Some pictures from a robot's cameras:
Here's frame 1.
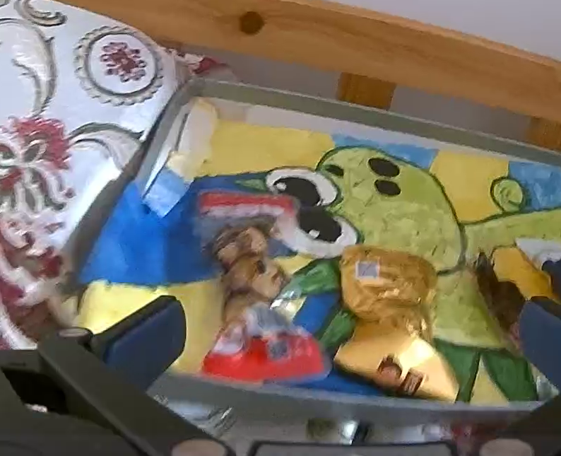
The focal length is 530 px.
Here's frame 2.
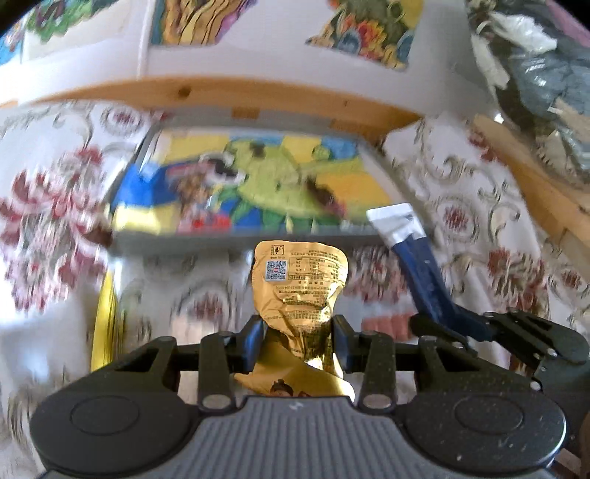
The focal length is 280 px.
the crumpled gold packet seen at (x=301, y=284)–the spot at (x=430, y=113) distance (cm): 64
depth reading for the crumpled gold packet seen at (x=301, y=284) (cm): 15
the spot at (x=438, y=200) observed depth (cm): 37
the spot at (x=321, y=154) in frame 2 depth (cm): 43
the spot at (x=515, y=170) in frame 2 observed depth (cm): 43
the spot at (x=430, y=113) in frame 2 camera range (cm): 56
